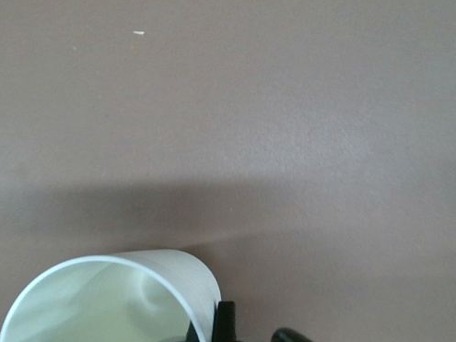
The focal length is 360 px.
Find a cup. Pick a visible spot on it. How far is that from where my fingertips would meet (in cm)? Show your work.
Where the fingertips would meet: at (213, 320), depth: about 16.4 cm
Cup: at (131, 301), depth: about 19.6 cm
Forward = object depth - fingertip depth = 19.6 - 16.4 = 3.2 cm
Right of the fingertips: about -4.8 cm
Down from the fingertips: about 0.2 cm
Total distance = sqrt(forward^2 + right^2 + down^2) = sqrt(3.2^2 + (-4.8)^2 + 0.2^2) = 5.8 cm
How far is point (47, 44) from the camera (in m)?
0.210
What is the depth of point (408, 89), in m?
0.202
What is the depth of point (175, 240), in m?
0.210
